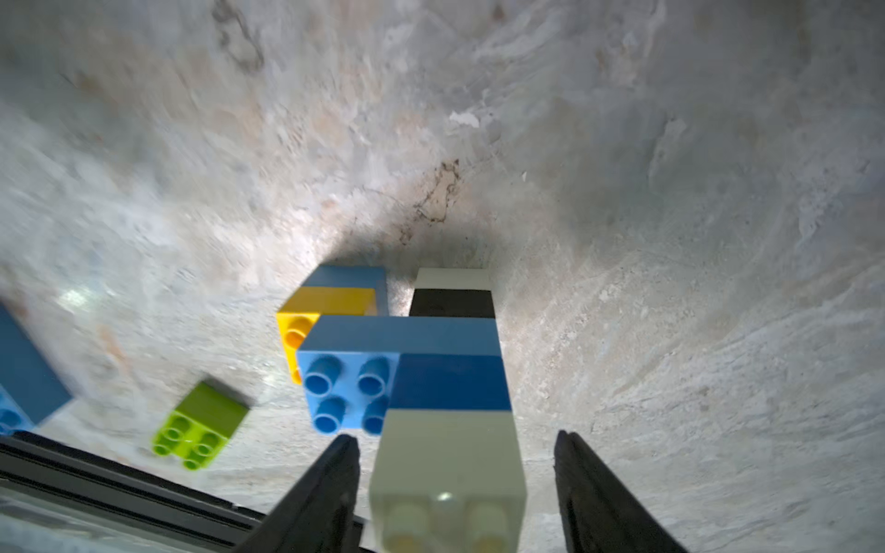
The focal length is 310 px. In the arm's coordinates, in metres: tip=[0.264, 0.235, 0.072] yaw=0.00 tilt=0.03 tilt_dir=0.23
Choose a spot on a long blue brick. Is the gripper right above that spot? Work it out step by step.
Long blue brick: at (456, 383)
Spot straight below the gripper: (449, 310)
Gap right in the picture ≈ 0.001 m
Gap up in the picture ≈ 0.023 m (as if seen from straight overhead; perspective puts the point's pixel below the landing spot)
Picture right, in the arm's axes = (cos(yaw), sin(yaw)) = (cos(0.00), sin(0.00)) = (1.000, 0.000)
Picture up, in the arm's axes = (-sin(yaw), cos(yaw)) = (0.000, 1.000)
Move = gap right × picture right + gap up × picture up = 0.001 × (1.000, 0.000) + 0.023 × (0.000, 1.000) = (0.001, 0.023) m
New position = tip + move = (0.264, 0.235) + (0.001, 0.023) = (0.265, 0.258) m
Distance to move = √(0.001² + 0.023²) = 0.023 m
Lined up (within 0.02 m)? 0.023 ≥ 0.02, so no
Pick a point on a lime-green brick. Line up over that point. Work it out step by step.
Lime-green brick: at (201, 425)
Spot straight below the gripper: (449, 310)
Gap right in the picture ≈ -0.134 m
Gap up in the picture ≈ -0.055 m
Picture right, in the arm's axes = (cos(yaw), sin(yaw)) = (cos(0.00), sin(0.00)) = (1.000, 0.000)
Picture up, in the arm's axes = (-sin(yaw), cos(yaw)) = (0.000, 1.000)
Move = gap right × picture right + gap up × picture up = -0.134 × (1.000, 0.000) + (-0.055) × (0.000, 1.000) = (-0.134, -0.055) m
New position = tip + move = (0.264, 0.235) + (-0.134, -0.055) = (0.130, 0.180) m
Distance to move = √((-0.134)² + (-0.055)²) = 0.145 m
Lined up before the move (within 0.02 m)? 0.145 ≥ 0.02, so no
